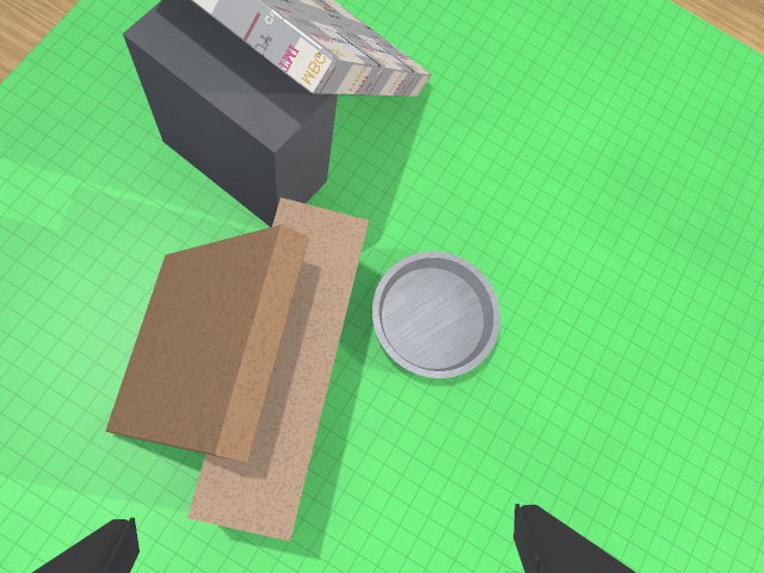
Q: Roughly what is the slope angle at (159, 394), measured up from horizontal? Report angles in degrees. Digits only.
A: 54
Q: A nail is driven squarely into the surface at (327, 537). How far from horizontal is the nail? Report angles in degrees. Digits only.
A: 90
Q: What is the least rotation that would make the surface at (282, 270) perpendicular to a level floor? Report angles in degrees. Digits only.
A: 54
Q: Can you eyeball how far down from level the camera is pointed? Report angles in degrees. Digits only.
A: 72
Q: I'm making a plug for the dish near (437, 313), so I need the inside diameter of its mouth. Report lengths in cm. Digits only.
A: 5.1
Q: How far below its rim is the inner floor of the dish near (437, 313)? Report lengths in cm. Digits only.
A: 0.8
